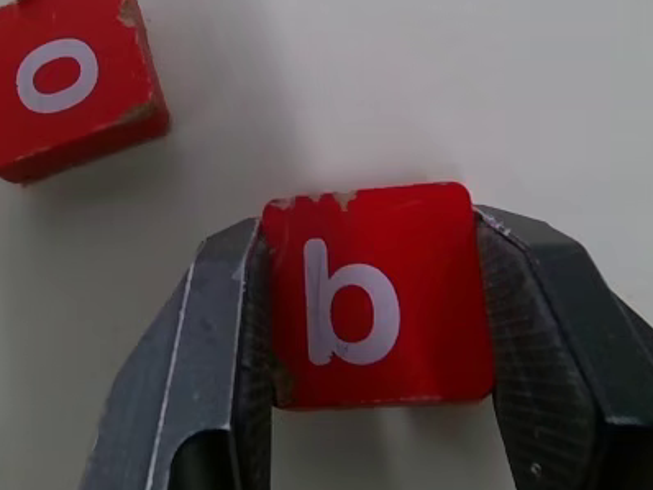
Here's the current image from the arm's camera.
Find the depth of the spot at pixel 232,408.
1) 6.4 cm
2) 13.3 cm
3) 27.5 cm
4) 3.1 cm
1
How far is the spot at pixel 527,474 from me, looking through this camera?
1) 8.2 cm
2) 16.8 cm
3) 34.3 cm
1
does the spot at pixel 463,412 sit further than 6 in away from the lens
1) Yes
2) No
2
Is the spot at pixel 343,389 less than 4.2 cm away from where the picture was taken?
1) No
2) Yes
1
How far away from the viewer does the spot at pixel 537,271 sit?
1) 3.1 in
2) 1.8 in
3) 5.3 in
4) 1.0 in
1
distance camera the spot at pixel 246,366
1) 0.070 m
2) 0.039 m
1
